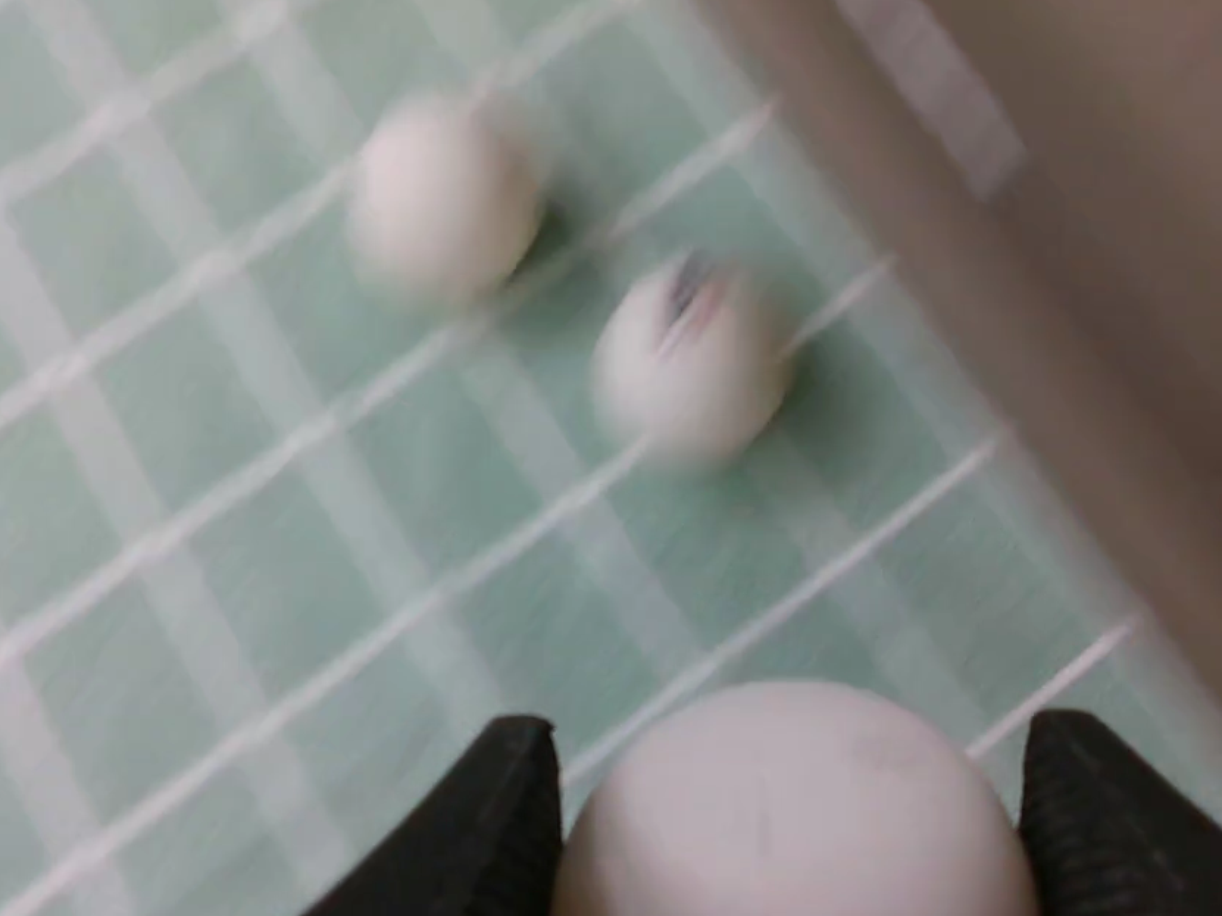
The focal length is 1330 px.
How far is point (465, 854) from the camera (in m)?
0.090
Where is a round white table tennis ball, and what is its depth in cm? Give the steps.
Location: (791, 847)
Edge pixels: (574, 828), (1010, 828)
Span in the image = 1010 - 574 = 436 px
True span ≈ 3.4 cm
Depth = focal length * true span / span in the image = 1330 * 3.4 / 436 = 10.4 cm
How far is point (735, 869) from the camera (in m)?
0.095
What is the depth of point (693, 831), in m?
0.098
